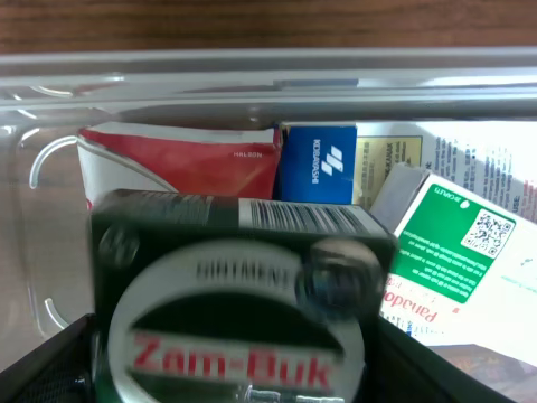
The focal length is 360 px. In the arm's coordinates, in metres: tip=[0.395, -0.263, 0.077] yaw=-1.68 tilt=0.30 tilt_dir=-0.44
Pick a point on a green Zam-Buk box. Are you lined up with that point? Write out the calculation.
Green Zam-Buk box: at (239, 280)
Spot straight below the gripper: (219, 330)
Offset right in the picture ≈ 0.001 m
Offset up in the picture ≈ 0.023 m
Picture right, in the arm's axes = (cos(yaw), sin(yaw)) = (cos(-1.68), sin(-1.68)) = (-0.109, -0.994)
Picture up, in the arm's axes = (-sin(yaw), cos(yaw)) = (0.994, -0.109)
Move = offset right * picture right + offset up * picture up = 0.001 * (-0.109, -0.994) + 0.023 * (0.994, -0.109) = (0.023, -0.004) m
Goal = tip + move = (0.395, -0.263) + (0.023, -0.004) = (0.418, -0.267) m
Distance to move = sqrt(0.023^2 + (-0.004)^2) = 0.023 m
Lined up (within 0.02 m)? 0.023 >= 0.02, so no
